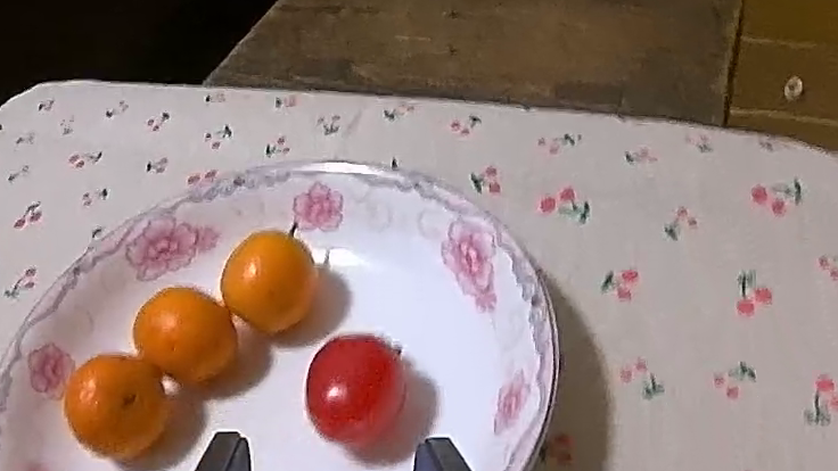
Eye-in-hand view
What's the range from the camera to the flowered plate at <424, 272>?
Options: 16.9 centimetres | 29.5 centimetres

29.5 centimetres

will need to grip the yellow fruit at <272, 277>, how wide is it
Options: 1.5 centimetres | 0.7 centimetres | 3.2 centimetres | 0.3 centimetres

3.2 centimetres

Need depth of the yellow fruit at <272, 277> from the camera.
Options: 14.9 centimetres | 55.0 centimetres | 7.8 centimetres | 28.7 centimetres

28.7 centimetres

